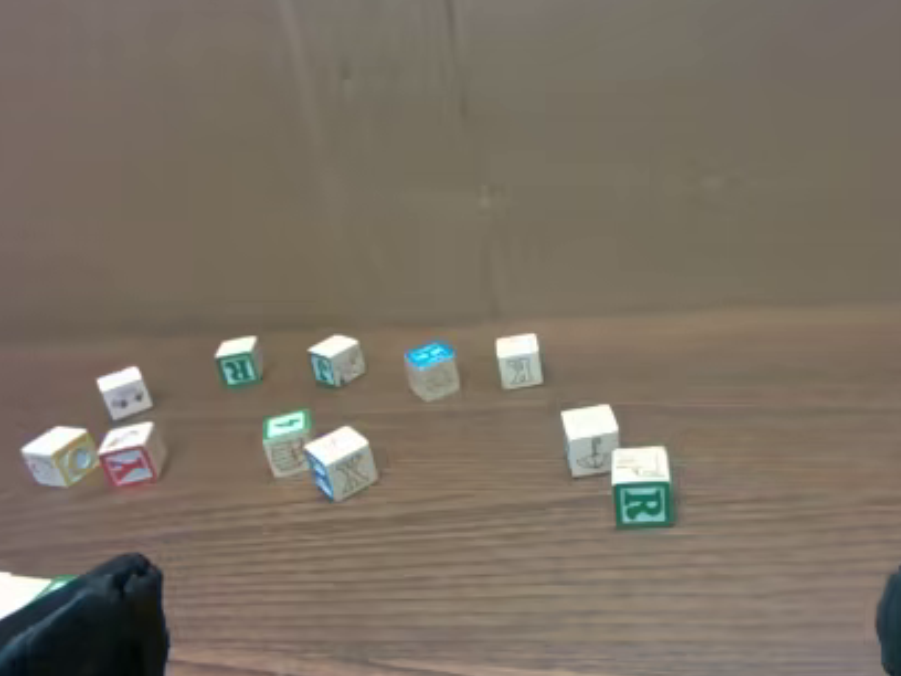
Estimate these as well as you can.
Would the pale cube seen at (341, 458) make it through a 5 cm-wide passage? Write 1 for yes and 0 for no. 1
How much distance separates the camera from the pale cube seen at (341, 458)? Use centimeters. about 42.7 cm
